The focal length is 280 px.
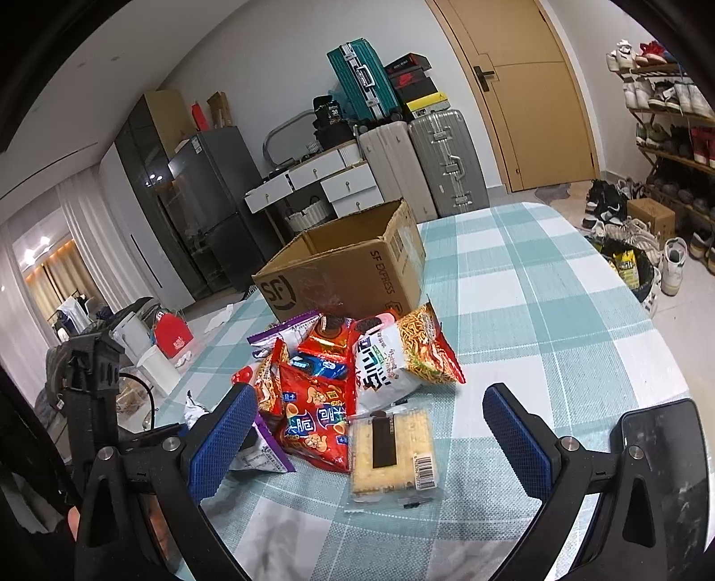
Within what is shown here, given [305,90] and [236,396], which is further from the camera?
[305,90]

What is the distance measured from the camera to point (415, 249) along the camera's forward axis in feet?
1.173

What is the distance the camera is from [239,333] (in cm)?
48.6

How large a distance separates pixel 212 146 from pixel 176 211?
836mm

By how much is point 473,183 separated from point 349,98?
956 mm

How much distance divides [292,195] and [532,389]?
7.064 ft

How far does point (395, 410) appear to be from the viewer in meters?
0.216

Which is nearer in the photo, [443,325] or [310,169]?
[443,325]

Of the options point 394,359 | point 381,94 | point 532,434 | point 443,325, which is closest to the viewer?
point 532,434

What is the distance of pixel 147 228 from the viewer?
2.213 metres

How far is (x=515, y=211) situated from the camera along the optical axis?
454 mm

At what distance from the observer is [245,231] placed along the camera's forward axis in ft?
6.529

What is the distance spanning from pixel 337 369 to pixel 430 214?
5.318 ft

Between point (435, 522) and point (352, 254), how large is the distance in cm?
24.6

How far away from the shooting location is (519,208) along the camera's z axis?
46.1 cm

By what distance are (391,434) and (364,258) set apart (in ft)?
0.556

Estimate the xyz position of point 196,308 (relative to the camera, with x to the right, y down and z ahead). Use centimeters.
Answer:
(-198.0, -1.8, 268.1)

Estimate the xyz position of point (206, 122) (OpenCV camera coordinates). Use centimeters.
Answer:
(-149.1, -171.0, 172.0)

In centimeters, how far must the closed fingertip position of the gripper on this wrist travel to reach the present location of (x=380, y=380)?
8.1

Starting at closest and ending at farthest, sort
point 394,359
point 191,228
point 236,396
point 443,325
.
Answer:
point 236,396, point 394,359, point 443,325, point 191,228

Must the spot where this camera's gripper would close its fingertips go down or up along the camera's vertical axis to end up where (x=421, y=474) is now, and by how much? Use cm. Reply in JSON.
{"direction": "down", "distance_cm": 7.2}

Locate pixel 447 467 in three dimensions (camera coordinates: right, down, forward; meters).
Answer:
(0.052, 0.107, 0.159)

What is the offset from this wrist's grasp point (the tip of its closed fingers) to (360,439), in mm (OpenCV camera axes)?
(-8, 63, 64)

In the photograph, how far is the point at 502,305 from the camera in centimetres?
26.7

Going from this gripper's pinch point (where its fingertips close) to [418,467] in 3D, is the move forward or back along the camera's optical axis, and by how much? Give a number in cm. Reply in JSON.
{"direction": "forward", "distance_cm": 3.0}

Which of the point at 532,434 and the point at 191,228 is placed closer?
the point at 532,434

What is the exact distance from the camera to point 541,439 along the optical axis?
2.53 inches
